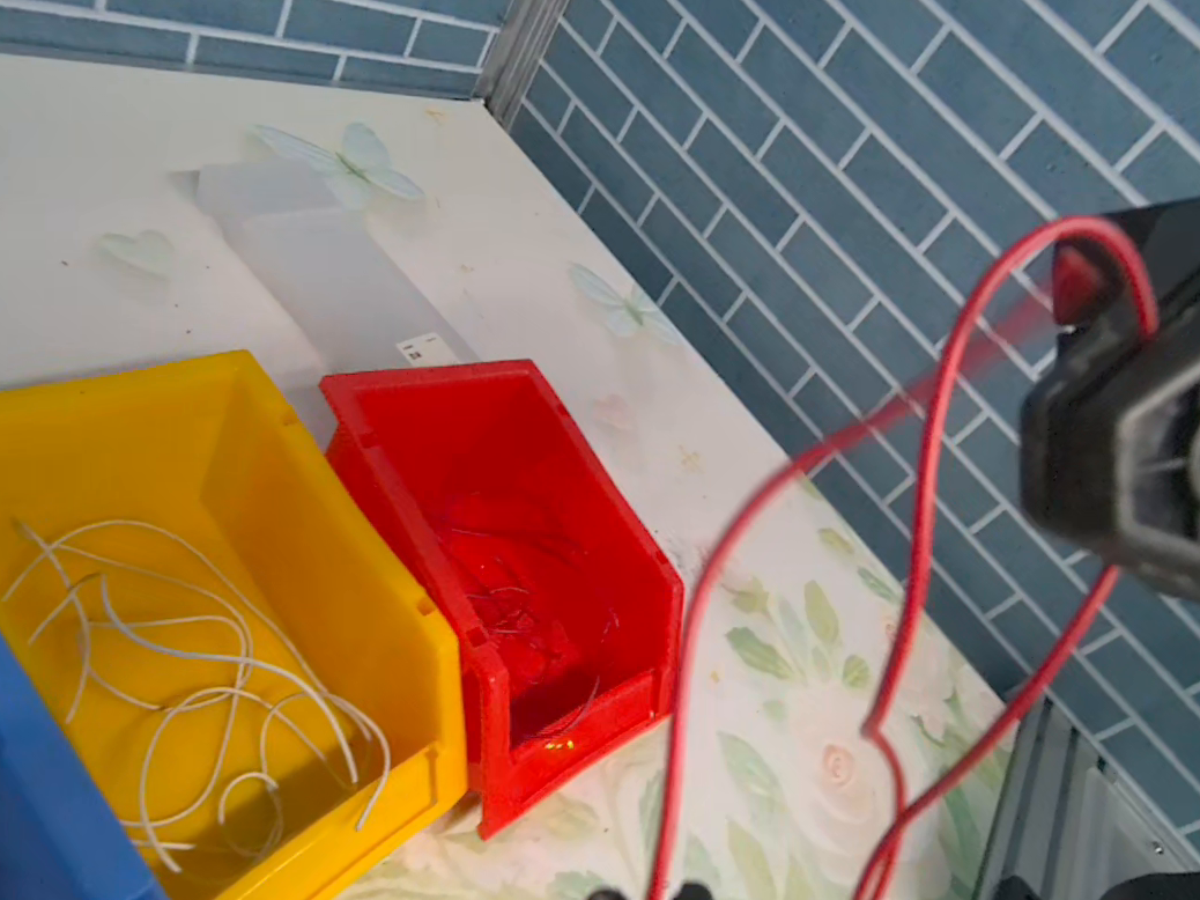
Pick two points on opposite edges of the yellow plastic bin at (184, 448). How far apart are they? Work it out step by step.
Real size ≈ 18.0 cm
Edges: (69, 383), (373, 864)
Size in pixels = √((373 − 69)² + (864 − 383)²) = 569 px
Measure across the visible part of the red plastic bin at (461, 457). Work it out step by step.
Real size ≈ 17.7 cm
Edges: (441, 368), (600, 756)
Size in pixels = √((600 − 441)² + (756 − 368)²) = 419 px
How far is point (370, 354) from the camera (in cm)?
42.1
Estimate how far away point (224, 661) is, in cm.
29.7
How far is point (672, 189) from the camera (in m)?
0.706
